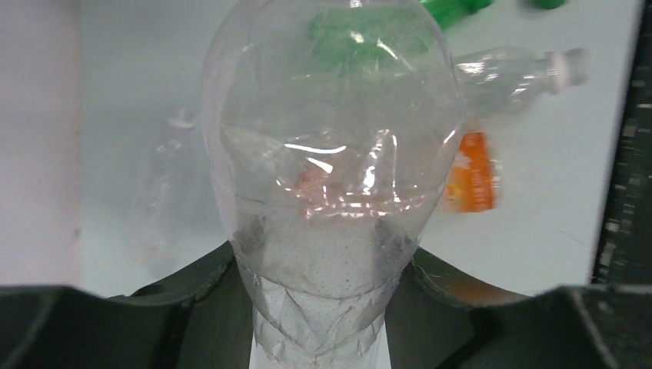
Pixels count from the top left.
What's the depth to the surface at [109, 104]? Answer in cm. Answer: 51.0 centimeters
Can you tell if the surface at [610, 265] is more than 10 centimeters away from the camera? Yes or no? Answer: yes
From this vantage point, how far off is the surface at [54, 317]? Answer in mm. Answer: 34 millimeters
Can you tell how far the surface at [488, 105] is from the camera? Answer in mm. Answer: 262 millimeters
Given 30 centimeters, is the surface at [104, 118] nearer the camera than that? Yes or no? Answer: no
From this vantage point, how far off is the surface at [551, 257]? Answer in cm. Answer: 28.2 centimeters
